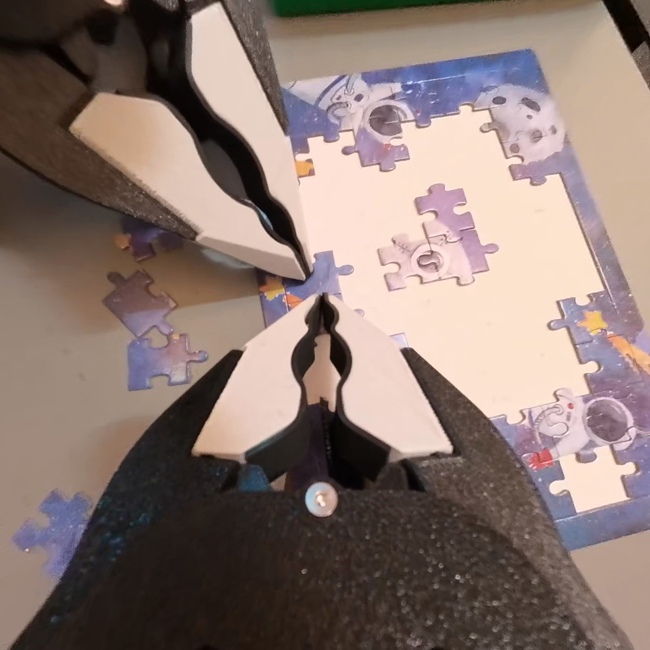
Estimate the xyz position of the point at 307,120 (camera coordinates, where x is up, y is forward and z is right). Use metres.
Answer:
(0.134, 0.179, -0.011)

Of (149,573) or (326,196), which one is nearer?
(149,573)

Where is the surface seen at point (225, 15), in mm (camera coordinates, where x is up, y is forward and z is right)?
(101, 89, -32)

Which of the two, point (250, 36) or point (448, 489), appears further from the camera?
point (250, 36)

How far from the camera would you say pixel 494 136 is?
182mm

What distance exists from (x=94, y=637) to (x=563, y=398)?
0.660 ft

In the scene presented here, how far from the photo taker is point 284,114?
11.2 centimetres

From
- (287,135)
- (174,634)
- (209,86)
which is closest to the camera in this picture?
(174,634)

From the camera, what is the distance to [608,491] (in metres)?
0.146

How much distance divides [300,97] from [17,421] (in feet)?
0.822

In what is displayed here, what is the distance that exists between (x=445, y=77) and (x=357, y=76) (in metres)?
0.061

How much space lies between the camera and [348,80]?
185 millimetres

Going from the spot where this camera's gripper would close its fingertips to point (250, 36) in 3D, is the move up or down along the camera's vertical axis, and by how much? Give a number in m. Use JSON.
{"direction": "up", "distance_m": 0.086}

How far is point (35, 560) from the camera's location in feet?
0.431

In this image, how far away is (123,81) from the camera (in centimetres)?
9.1

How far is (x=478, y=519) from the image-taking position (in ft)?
0.159

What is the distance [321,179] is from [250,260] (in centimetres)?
8.5

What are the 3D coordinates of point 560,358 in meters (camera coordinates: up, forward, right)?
(-0.019, 0.157, 0.136)

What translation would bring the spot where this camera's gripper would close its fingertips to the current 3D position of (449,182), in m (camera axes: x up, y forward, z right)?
(0.076, 0.023, 0.080)

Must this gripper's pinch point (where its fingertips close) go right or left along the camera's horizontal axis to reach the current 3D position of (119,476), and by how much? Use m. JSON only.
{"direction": "left", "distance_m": 0.044}

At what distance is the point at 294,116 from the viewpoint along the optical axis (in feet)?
0.587

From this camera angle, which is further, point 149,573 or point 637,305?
point 637,305

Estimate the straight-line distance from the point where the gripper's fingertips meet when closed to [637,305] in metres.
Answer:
0.188

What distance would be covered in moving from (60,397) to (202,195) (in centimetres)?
13.7

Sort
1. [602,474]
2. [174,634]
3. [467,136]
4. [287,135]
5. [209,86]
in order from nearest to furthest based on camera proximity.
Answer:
[174,634]
[209,86]
[287,135]
[602,474]
[467,136]

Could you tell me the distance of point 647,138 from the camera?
0.603 feet

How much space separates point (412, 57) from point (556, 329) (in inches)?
8.09
